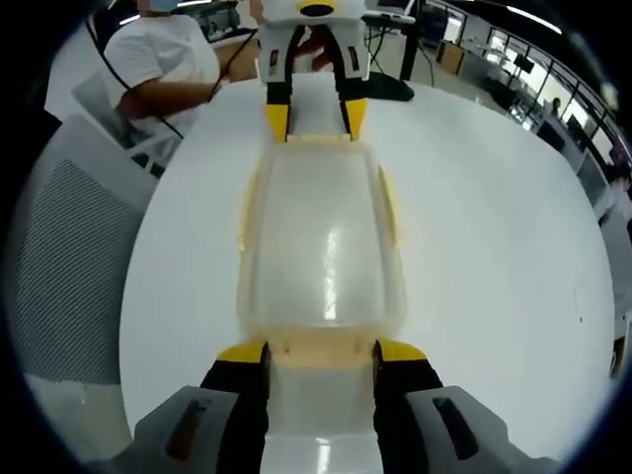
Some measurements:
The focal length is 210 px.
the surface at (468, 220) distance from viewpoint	16.3 cm
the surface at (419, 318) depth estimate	12.9 cm
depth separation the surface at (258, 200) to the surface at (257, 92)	10.1 cm
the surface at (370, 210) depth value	16.5 cm
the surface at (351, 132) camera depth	18.8 cm
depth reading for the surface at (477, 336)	11.9 cm
